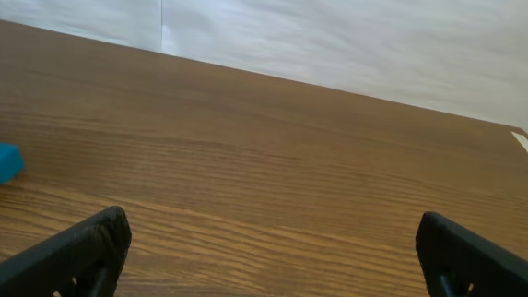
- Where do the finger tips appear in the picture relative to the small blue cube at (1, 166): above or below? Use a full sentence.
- The finger tips appear below the small blue cube at (1, 166) in the picture.
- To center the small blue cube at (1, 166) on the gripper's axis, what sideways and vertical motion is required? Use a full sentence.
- The sideways and vertical offset from the gripper's axis to the small blue cube at (1, 166) is 25.7 centimeters left and 8.6 centimeters down.
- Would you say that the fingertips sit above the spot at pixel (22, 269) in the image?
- Yes.
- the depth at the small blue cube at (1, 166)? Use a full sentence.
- Measured from the camera, the small blue cube at (1, 166) is 28.1 centimeters away.
